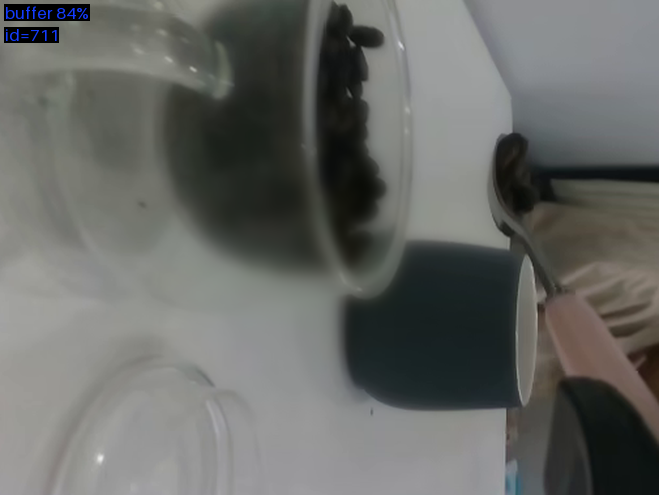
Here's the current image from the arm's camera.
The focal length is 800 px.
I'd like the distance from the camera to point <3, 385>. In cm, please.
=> 19.8 cm or so.
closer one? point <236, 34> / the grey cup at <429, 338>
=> Point <236, 34> is the nearer one.
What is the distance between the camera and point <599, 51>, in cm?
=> About 83.7 cm.
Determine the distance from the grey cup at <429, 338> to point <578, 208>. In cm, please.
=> I'd say 96.7 cm.
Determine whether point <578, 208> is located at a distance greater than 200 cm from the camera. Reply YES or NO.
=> NO
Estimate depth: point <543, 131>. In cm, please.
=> 113.4 cm.
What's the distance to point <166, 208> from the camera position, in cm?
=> Maybe 25.9 cm.
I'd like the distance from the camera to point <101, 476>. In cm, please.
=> The camera is 23.2 cm from point <101, 476>.
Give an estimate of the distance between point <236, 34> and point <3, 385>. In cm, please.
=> That's roughly 10.3 cm.
